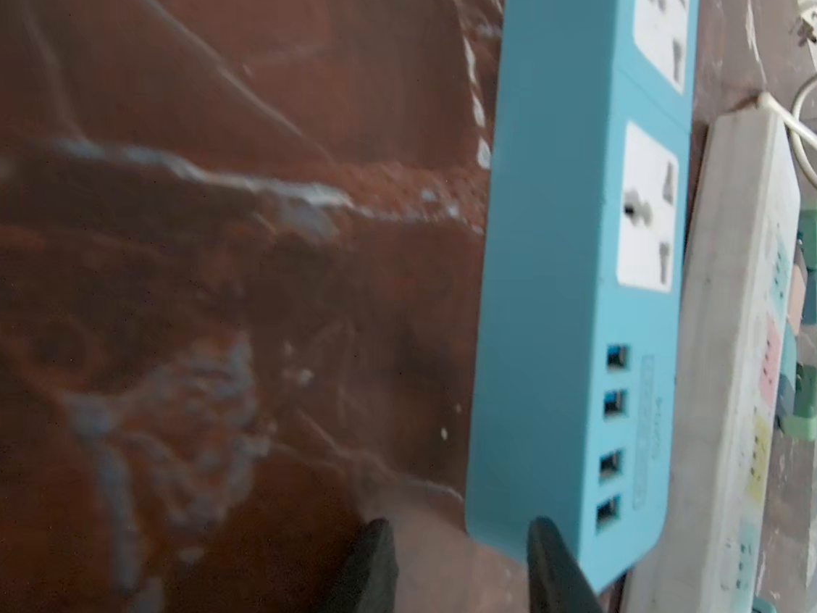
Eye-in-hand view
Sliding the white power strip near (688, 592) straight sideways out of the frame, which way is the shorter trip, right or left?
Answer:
Right
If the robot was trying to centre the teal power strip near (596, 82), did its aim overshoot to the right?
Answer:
No
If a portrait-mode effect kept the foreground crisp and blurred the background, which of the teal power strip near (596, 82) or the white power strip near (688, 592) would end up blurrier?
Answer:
The white power strip
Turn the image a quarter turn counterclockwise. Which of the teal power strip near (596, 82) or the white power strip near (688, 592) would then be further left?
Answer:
The teal power strip
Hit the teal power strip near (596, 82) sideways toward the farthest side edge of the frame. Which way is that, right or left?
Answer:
Left
